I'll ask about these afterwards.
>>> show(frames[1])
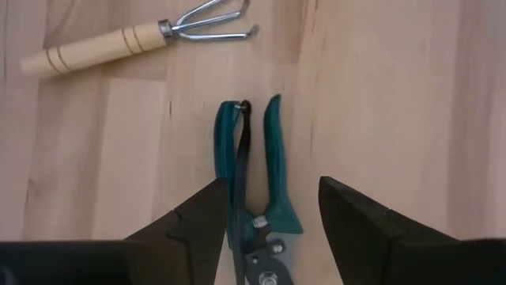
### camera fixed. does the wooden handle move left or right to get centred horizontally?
Right

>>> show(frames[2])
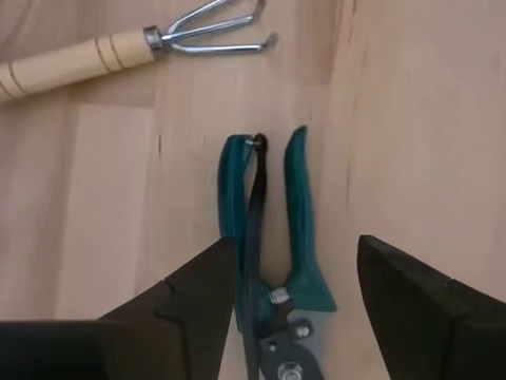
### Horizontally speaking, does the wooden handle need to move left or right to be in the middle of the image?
Right

